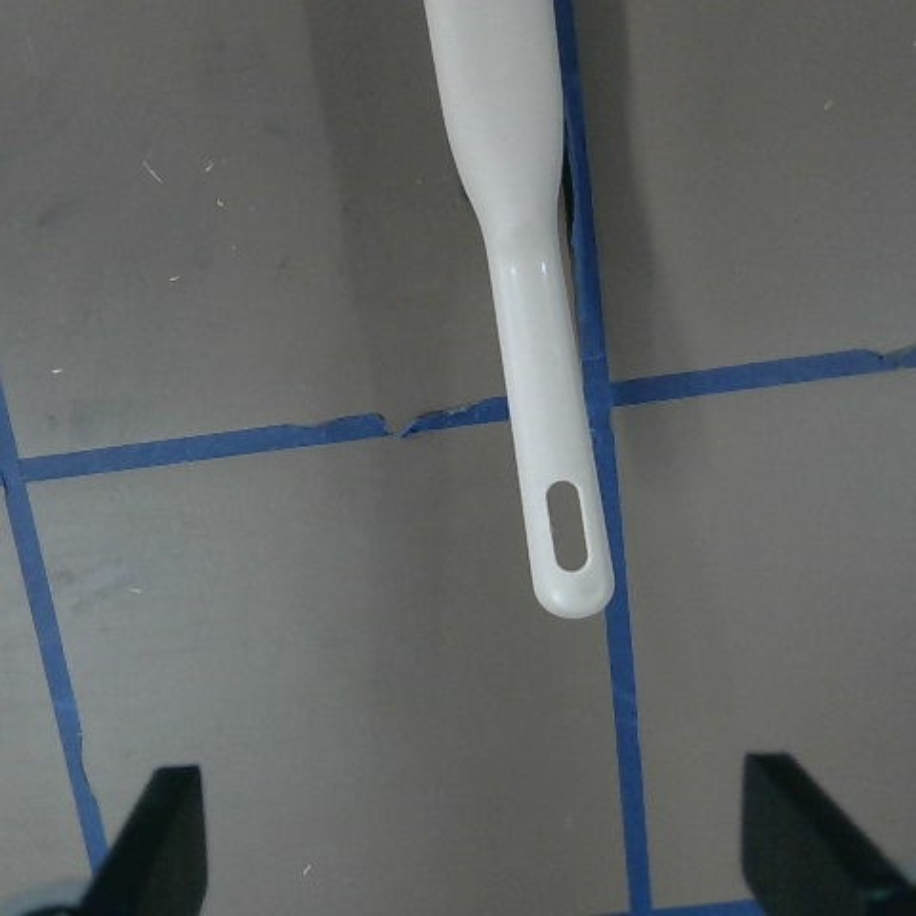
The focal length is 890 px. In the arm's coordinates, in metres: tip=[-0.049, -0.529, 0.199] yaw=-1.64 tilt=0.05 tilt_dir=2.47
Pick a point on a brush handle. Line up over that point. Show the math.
Brush handle: at (493, 46)
Where the gripper would land: (448, 530)
Error right in the picture ≈ 0.016 m
Error up in the picture ≈ 0.165 m
Picture right, in the arm's axes = (cos(yaw), sin(yaw)) = (cos(-1.64), sin(-1.64)) = (-0.069, -0.998)
Picture up, in the arm's axes = (-sin(yaw), cos(yaw)) = (0.998, -0.069)
Move = error right * picture right + error up * picture up = 0.016 * (-0.069, -0.998) + 0.165 * (0.998, -0.069) = (0.164, -0.027) m
New position = tip + move = (-0.049, -0.529) + (0.164, -0.027) = (0.115, -0.556) m
Length of the move = sqrt(0.164^2 + (-0.027)^2) = 0.166 m
Lined up before moving (within 0.02 m)? 0.166 >= 0.02, so no
